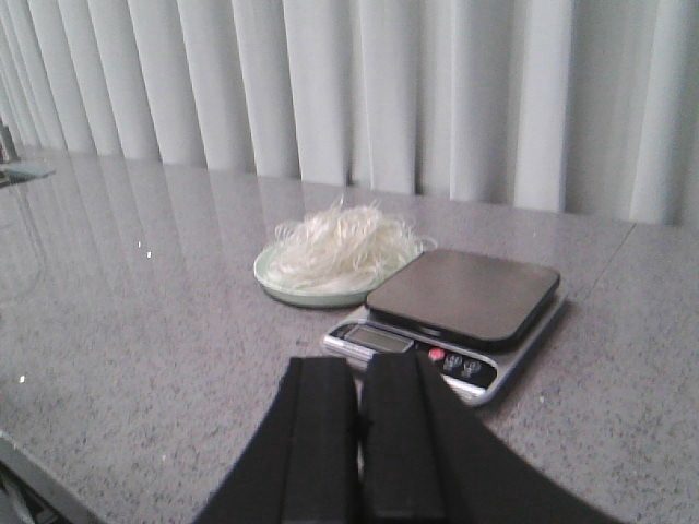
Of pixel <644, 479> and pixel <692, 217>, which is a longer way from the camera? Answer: Pixel <692, 217>
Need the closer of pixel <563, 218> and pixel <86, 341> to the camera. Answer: Pixel <86, 341>
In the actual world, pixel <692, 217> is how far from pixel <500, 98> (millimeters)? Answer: 290 mm
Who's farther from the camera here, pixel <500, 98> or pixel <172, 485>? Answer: Pixel <500, 98>
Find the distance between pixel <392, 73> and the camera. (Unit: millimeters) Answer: 818 mm
